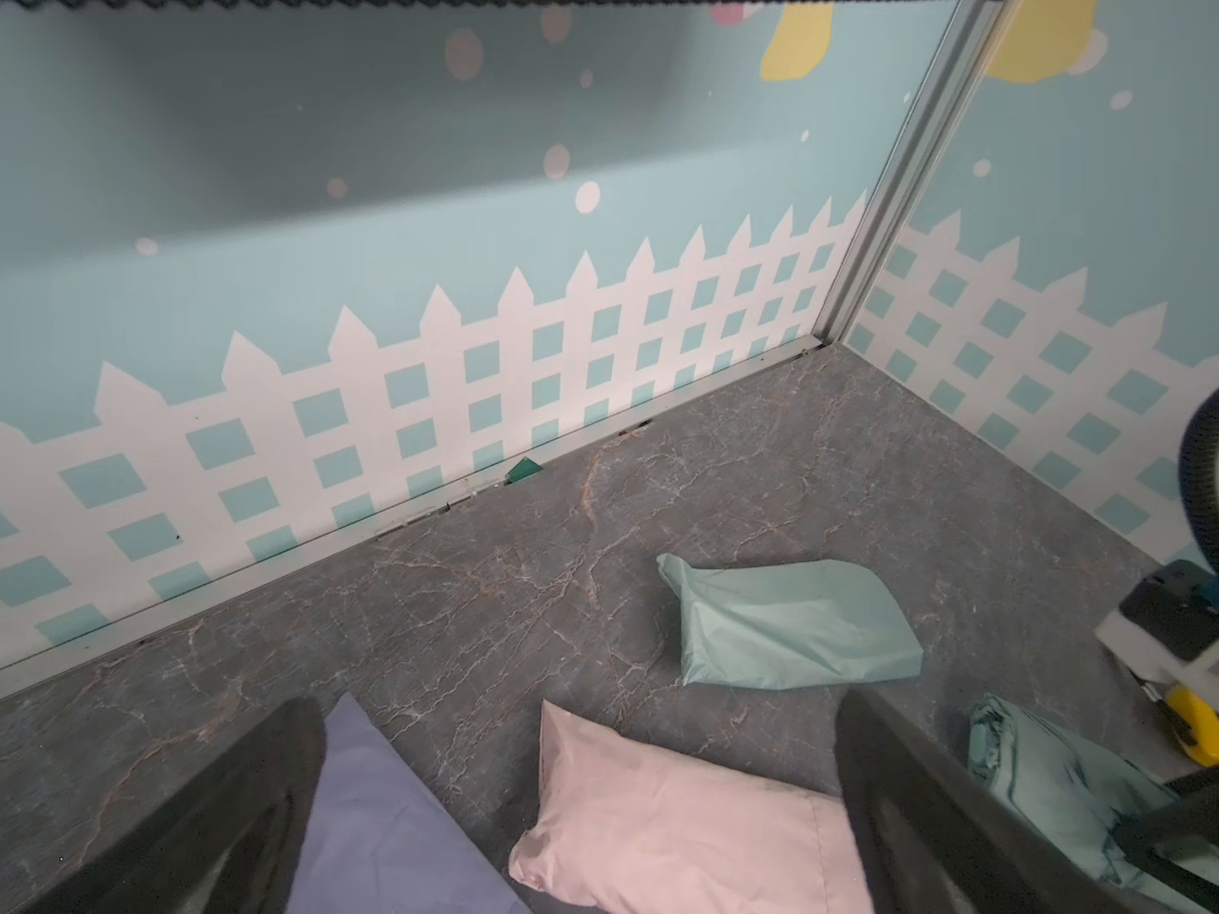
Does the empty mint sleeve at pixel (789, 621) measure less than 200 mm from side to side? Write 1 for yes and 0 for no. 1
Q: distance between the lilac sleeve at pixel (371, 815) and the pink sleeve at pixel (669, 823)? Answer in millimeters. 147 mm
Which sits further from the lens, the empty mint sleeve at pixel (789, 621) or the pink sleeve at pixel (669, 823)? The empty mint sleeve
